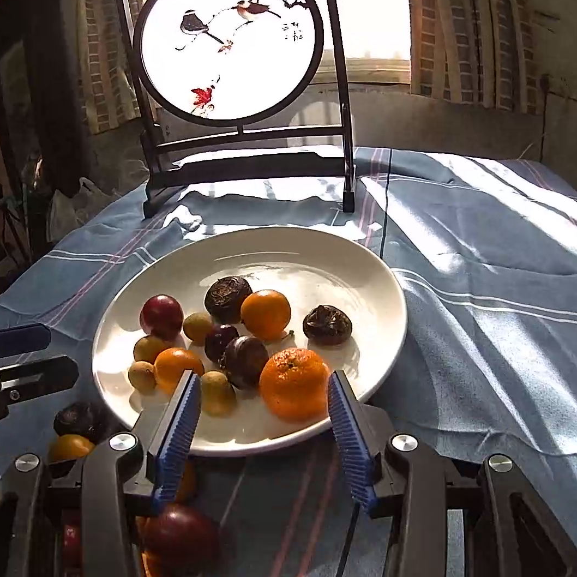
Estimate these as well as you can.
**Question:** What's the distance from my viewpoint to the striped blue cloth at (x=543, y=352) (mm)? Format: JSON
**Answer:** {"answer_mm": 208}

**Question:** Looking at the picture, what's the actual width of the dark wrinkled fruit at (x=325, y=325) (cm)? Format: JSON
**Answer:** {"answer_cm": 3.3}

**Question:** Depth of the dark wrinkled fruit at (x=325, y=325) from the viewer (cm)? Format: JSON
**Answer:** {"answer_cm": 24.6}

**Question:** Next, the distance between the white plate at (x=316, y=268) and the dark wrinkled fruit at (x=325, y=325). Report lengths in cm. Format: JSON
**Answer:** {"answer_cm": 9.3}

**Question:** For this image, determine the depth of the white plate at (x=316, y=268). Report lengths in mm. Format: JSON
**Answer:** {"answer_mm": 325}

